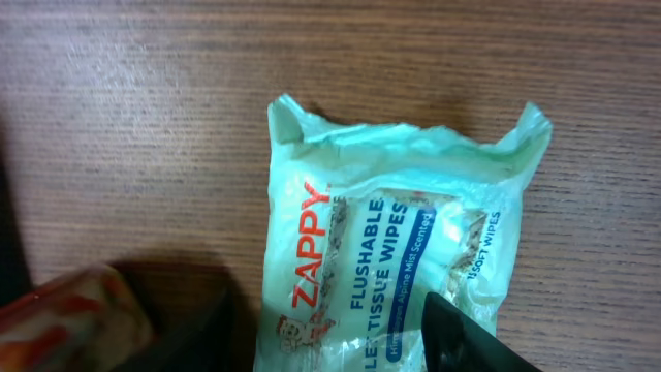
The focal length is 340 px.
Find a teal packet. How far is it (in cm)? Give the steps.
Position in the image: (396, 195)
Opposite edges: (269, 233), (518, 241)
Apparent size = √((518 − 269)² + (241 − 233)²) = 249 px
Real size ≈ 6.5 cm
Distance = focal length × real size ÷ apparent size = 340 × 6.5 ÷ 249 = 8.9 cm
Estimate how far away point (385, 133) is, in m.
0.09
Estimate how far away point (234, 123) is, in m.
0.11
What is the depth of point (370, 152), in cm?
8.5
